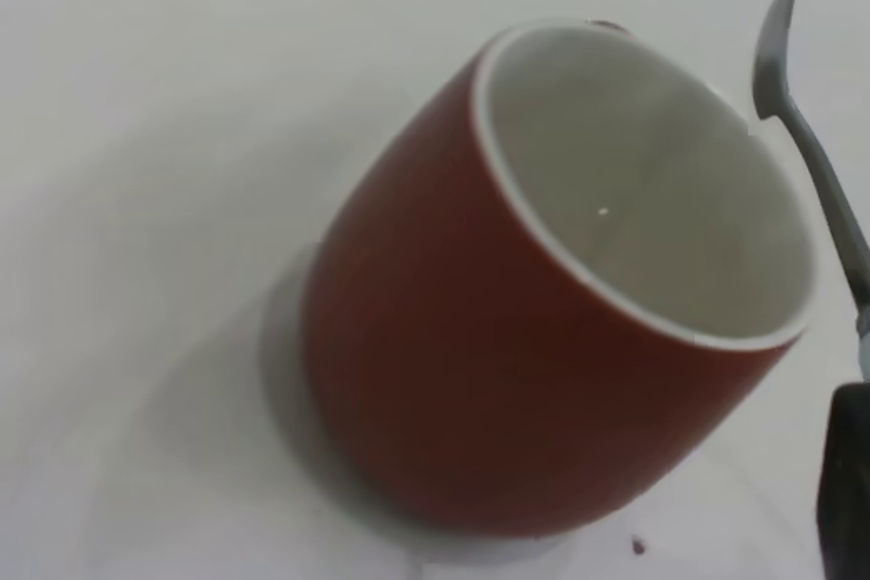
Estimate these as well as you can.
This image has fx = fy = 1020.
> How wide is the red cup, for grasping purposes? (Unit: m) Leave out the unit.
0.109
